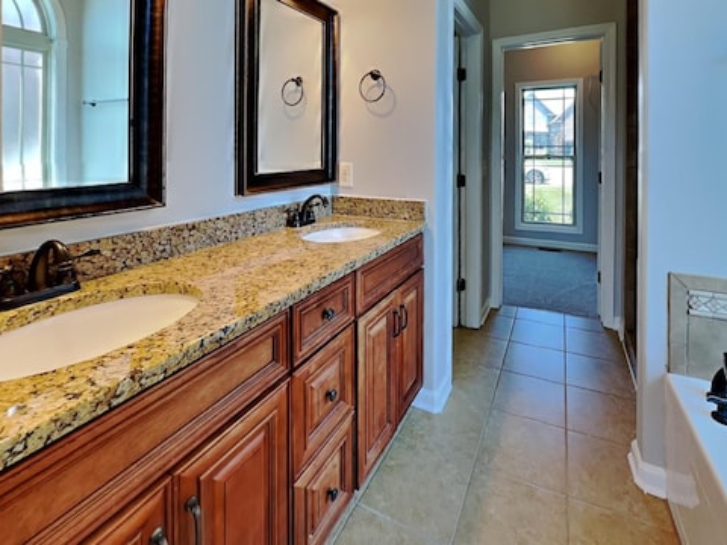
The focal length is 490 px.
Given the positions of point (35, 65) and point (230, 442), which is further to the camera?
point (35, 65)

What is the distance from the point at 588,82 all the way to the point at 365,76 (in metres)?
4.69

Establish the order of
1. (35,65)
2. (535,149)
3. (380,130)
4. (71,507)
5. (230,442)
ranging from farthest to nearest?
1. (535,149)
2. (380,130)
3. (35,65)
4. (230,442)
5. (71,507)

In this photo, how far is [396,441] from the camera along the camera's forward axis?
6.95 ft

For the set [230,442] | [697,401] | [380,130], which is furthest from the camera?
[380,130]

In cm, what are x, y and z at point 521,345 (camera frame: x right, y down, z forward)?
(104, 48, 314)

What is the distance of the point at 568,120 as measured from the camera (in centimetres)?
611

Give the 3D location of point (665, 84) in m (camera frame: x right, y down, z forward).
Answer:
(1.01, -0.63, 1.58)

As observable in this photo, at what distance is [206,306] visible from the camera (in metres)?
1.07

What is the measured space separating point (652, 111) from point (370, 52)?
1.28 m

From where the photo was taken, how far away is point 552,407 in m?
2.35

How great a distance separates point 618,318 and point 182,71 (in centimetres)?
315

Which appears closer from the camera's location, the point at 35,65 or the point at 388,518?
the point at 35,65

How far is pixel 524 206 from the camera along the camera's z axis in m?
6.65

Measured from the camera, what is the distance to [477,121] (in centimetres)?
329

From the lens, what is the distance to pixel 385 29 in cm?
226

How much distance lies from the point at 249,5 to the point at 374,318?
122cm

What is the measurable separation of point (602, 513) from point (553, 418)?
64 centimetres

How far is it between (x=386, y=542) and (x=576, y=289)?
354 cm

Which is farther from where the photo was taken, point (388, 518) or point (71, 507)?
point (388, 518)

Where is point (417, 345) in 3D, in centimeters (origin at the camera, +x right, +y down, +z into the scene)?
(25, 34, 223)

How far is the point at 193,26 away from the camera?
1593 millimetres

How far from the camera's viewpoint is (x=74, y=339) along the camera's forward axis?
1130 mm
